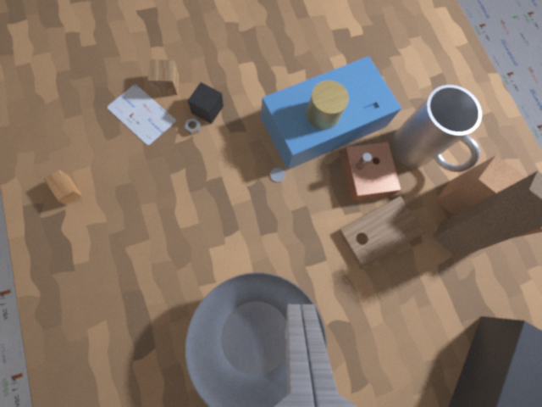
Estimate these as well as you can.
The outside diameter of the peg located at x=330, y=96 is 0.045 m.
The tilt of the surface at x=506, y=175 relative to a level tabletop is 0°.
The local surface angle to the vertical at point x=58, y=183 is 90°.
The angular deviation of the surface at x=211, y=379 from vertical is 30°.
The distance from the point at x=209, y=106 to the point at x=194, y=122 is 0.038 m.
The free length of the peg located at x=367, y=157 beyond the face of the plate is 0.030 m.
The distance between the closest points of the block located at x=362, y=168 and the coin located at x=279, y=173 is 0.086 m.
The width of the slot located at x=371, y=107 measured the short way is 0.008 m.
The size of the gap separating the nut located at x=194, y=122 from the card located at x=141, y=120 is 0.018 m.
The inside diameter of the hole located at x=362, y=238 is 0.017 m.
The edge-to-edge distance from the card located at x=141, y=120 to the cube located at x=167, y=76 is 0.007 m.
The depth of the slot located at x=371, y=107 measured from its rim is 0.004 m.
